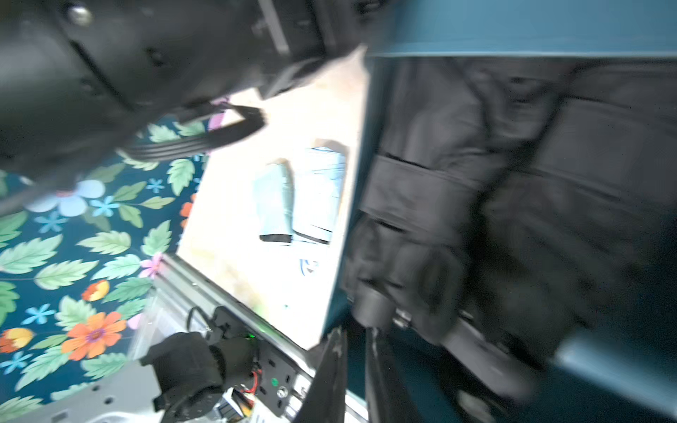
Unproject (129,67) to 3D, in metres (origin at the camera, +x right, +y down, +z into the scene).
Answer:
(-0.068, -0.040, 0.074)

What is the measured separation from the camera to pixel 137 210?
0.483 meters

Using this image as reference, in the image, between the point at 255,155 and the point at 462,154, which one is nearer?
the point at 462,154

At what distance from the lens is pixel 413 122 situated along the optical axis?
0.389 feet

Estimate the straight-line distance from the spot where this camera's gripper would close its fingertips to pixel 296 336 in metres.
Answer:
0.311

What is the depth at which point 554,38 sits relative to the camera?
3.34 inches

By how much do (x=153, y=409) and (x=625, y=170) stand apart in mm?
393

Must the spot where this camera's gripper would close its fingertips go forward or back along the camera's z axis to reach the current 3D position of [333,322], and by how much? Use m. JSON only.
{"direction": "forward", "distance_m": 0.060}

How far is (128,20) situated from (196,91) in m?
0.025

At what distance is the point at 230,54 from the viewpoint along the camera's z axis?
84 millimetres

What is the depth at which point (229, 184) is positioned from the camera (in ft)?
1.607

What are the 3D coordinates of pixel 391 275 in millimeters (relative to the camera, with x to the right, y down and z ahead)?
(24, 34, 126)

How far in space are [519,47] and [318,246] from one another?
31.9 centimetres

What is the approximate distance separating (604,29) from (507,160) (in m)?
0.049

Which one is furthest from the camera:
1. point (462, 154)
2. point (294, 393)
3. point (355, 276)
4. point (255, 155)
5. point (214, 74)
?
point (255, 155)

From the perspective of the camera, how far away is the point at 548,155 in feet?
0.336

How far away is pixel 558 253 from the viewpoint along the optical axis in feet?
0.345

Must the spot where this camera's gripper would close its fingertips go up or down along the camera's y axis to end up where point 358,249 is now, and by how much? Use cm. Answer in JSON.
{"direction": "up", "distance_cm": 2.8}

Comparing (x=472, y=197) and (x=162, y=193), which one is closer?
(x=472, y=197)

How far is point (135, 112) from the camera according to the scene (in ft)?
0.276

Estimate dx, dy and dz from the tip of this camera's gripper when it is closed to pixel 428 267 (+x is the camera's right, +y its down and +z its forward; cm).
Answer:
(4.1, -2.2, 2.6)

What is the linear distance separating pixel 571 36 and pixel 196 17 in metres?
0.125

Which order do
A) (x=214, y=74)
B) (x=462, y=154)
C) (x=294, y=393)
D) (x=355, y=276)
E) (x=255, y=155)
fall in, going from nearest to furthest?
(x=214, y=74) → (x=462, y=154) → (x=355, y=276) → (x=294, y=393) → (x=255, y=155)

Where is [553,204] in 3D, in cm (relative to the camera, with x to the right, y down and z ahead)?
(9.1, -0.1, 10.4)

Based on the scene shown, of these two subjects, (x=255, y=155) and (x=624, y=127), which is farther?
(x=255, y=155)

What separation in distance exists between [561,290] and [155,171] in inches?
24.99

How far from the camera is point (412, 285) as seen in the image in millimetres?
122
